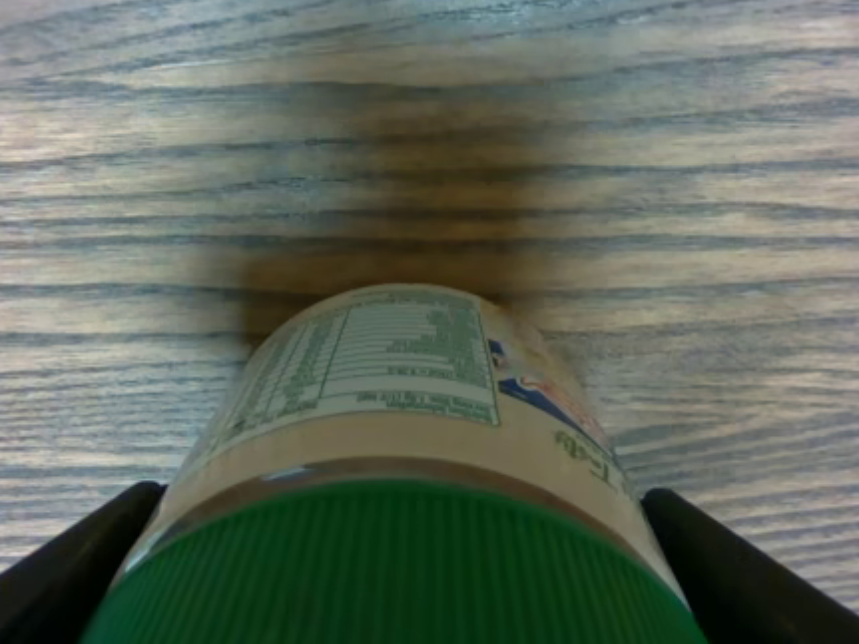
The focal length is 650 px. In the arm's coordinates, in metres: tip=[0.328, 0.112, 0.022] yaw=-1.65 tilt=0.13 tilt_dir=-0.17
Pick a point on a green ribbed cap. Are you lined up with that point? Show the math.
Green ribbed cap: at (383, 561)
Going straight down, the gripper lands at: (409, 419)
Gap right in the picture: about -0.003 m
Gap up in the picture: about 0.021 m (measured parallel to the ground, though from here the point appears below the landing spot)
Picture right, in the arm's axes = (cos(yaw), sin(yaw)) = (cos(-1.65), sin(-1.65)) = (-0.079, -0.997)
Picture up, in the arm's axes = (-sin(yaw), cos(yaw)) = (0.997, -0.079)
Move = gap right * picture right + gap up * picture up = -0.003 * (-0.079, -0.997) + 0.021 * (0.997, -0.079) = (0.021, 0.001) m
New position = tip + move = (0.328, 0.112) + (0.021, 0.001) = (0.349, 0.113) m
Length of the move = sqrt(0.021^2 + 0.001^2) = 0.021 m
Lined up (within 0.02 m)? 0.021 >= 0.02, so no
